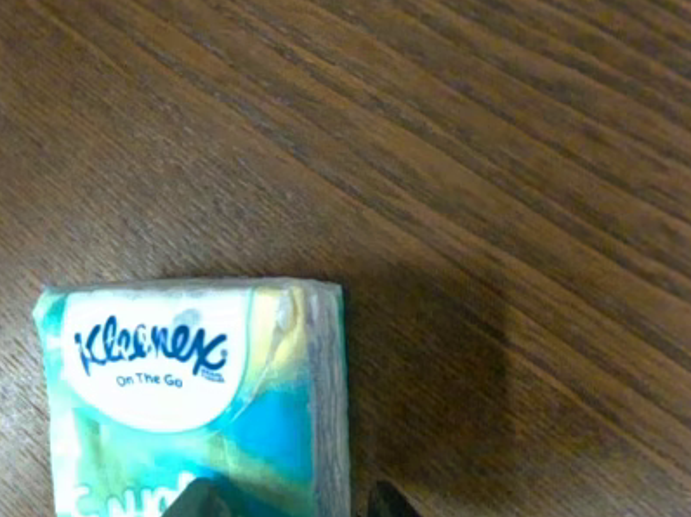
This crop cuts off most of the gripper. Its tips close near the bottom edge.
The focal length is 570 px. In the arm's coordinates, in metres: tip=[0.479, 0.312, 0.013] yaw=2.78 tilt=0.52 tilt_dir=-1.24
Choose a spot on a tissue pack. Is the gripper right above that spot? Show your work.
Tissue pack: at (193, 424)
Spot straight below the gripper: (287, 508)
Gap right in the picture ~ -0.012 m
Gap up in the picture ~ 0.016 m
Picture right, in the arm's axes = (cos(yaw), sin(yaw)) = (cos(2.78), sin(2.78)) = (-0.935, 0.354)
Picture up, in the arm's axes = (-sin(yaw), cos(yaw)) = (-0.354, -0.935)
Move = gap right * picture right + gap up * picture up = -0.012 * (-0.935, 0.354) + 0.016 * (-0.354, -0.935) = (0.006, -0.019) m
Goal = tip + move = (0.479, 0.312) + (0.006, -0.019) = (0.485, 0.293) m
Length of the move = sqrt(0.006**2 + (-0.019)**2) = 0.01992 m
Lined up (within 0.02 m)? 0.01992 < 0.02, so yes
